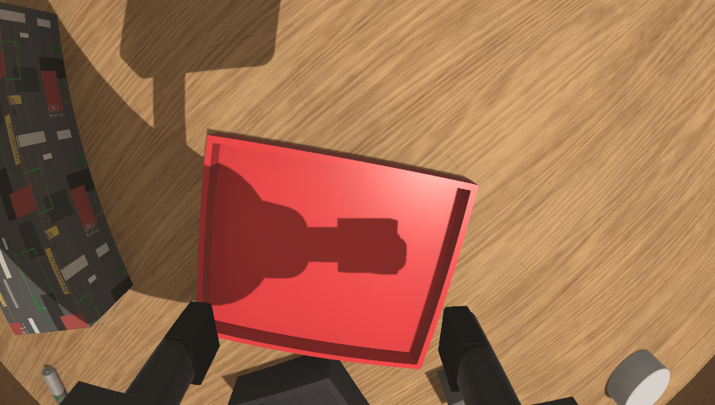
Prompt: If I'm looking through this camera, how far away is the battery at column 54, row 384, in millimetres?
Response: 214 mm from the camera.

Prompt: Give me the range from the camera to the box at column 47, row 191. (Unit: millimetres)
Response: The depth is 142 mm.

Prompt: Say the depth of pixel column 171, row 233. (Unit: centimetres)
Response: About 19.3 cm.

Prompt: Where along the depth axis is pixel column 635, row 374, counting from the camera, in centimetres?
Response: About 21.5 cm from the camera.

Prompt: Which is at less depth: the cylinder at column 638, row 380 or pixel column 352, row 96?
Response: Pixel column 352, row 96 is the nearer one.

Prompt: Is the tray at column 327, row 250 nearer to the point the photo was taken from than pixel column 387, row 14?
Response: No

